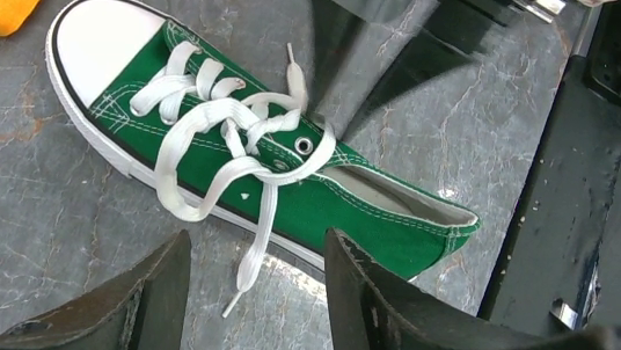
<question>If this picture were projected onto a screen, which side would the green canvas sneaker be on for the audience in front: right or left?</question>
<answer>Left</answer>
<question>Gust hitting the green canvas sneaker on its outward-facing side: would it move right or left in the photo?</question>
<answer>Right</answer>
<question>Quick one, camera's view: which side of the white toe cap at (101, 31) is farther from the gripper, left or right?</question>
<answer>Left</answer>
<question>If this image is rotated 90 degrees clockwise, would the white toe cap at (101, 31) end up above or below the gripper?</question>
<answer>Above</answer>
